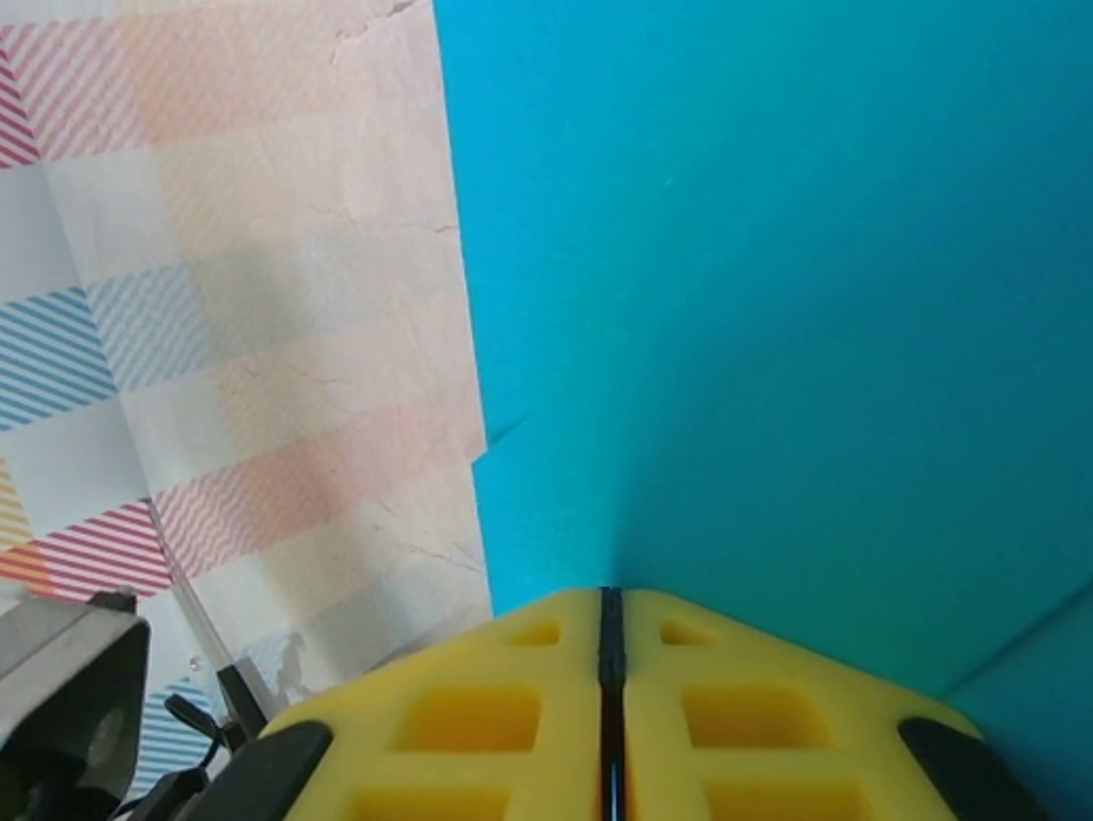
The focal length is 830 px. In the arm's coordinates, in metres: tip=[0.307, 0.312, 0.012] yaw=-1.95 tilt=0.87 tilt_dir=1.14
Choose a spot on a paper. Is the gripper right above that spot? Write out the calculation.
Paper: at (823, 233)
Spot straight below the gripper: (643, 614)
Offset right in the image: about 0.020 m
Offset up in the image: about 0.051 m
Image right, in the arm's axes = (cos(yaw), sin(yaw)) = (cos(-1.95), sin(-1.95)) = (-0.370, -0.929)
Image up, in the arm's axes = (-sin(yaw), cos(yaw)) = (0.929, -0.370)
Move = offset right * image right + offset up * image up = 0.020 * (-0.370, -0.929) + 0.051 * (0.929, -0.370) = (0.040, -0.037) m
New position = tip + move = (0.307, 0.312) + (0.040, -0.037) = (0.347, 0.275) m
Distance to move = sqrt(0.040^2 + (-0.037)^2) = 0.054 m
Lined up (within 0.02 m)? 0.054 >= 0.02, so no
